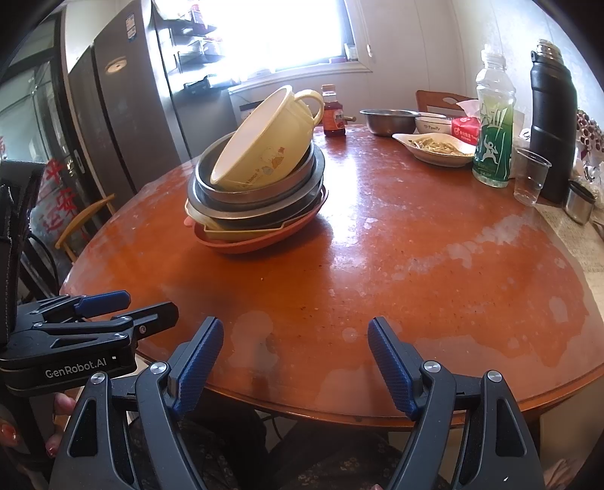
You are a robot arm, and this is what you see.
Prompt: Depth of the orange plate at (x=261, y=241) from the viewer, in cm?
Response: The orange plate at (x=261, y=241) sits about 19.6 cm away.

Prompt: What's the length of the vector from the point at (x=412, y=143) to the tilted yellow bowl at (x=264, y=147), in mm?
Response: Roughly 389 mm in a straight line.

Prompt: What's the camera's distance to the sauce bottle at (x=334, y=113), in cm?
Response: Maybe 52.4 cm.

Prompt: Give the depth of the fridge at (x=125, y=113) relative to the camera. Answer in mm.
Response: It's 788 mm away.

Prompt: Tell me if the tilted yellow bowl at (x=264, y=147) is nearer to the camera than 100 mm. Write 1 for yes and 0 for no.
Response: 0

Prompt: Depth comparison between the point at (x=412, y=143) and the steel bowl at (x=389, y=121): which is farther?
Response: It would be the steel bowl at (x=389, y=121).

